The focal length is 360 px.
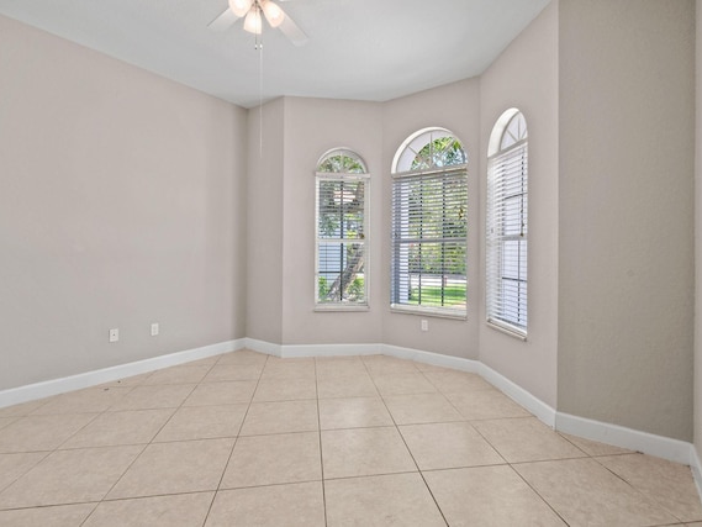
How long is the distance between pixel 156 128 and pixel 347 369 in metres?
3.14

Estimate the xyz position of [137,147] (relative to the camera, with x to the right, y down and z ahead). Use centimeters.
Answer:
(-209, -113, 356)

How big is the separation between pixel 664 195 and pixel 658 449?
4.89ft

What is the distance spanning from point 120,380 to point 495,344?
3502 mm

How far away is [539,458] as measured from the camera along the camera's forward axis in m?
2.10

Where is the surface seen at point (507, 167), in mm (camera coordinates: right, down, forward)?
(1395, -856, 3206)

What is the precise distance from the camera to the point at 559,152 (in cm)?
242

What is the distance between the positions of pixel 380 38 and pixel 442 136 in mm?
1296

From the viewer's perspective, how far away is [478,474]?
1941 mm

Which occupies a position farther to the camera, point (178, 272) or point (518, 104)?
point (178, 272)

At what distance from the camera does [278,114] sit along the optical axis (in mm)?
4234

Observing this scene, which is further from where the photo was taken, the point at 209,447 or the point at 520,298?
the point at 520,298

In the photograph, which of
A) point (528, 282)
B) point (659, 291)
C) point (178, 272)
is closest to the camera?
point (659, 291)

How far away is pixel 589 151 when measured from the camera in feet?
7.57

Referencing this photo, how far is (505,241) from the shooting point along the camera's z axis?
325 cm

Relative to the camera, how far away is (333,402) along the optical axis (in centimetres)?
290

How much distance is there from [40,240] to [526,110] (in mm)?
4018

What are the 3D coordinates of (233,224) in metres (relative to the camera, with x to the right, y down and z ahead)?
(-1.43, -0.48, 4.43)

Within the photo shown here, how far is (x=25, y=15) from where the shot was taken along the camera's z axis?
2.77 metres

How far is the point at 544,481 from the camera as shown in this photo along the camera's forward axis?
188 centimetres

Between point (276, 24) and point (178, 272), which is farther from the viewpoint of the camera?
point (178, 272)

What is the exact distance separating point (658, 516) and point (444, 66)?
140 inches

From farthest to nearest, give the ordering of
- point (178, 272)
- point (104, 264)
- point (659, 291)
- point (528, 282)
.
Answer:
1. point (178, 272)
2. point (104, 264)
3. point (528, 282)
4. point (659, 291)
